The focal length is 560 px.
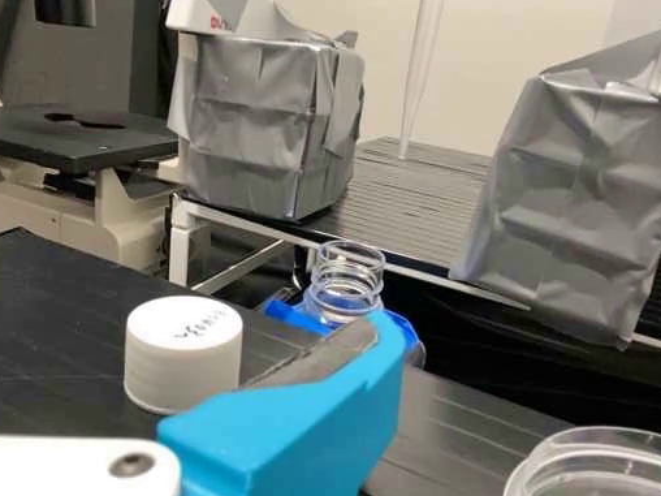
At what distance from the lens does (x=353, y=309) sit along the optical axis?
27.3cm

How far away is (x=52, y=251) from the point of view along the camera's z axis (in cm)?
28.9

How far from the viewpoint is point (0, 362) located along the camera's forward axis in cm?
19.5

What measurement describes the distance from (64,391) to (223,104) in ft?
0.774

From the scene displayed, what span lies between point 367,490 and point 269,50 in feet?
0.902

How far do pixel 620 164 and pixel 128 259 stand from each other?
33.5 centimetres

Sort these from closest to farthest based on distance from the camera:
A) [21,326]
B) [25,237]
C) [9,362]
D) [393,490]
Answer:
[393,490]
[9,362]
[21,326]
[25,237]

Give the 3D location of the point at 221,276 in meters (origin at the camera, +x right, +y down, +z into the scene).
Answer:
(-0.094, 0.025, 0.485)

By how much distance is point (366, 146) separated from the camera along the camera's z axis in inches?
29.13

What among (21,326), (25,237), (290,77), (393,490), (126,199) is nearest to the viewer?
(393,490)

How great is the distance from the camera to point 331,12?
0.831 m

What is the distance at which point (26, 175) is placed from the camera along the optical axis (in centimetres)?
48.6

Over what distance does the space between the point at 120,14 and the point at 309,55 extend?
2.719 ft

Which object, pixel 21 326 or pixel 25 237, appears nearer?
pixel 21 326

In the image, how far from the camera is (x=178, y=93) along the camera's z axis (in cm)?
39.2

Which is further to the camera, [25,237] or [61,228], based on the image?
[61,228]

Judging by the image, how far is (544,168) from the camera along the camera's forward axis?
0.934 feet

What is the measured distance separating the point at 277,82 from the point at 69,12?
0.204 m

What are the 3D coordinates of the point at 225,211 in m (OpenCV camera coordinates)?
(-0.075, -0.026, 0.401)

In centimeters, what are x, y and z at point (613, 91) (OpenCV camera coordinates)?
(12.7, -7.0, 26.3)

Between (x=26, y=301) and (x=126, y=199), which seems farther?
(x=126, y=199)

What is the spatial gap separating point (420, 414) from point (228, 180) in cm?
23.2

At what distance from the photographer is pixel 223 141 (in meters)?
0.379
